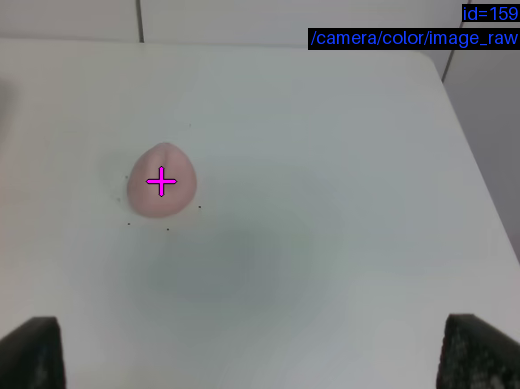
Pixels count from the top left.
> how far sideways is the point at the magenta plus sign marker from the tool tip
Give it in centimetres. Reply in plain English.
7.1 cm to the left to line up with the point at the magenta plus sign marker.
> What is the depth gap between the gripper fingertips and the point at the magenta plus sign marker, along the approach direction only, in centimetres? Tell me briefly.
33.3 cm.
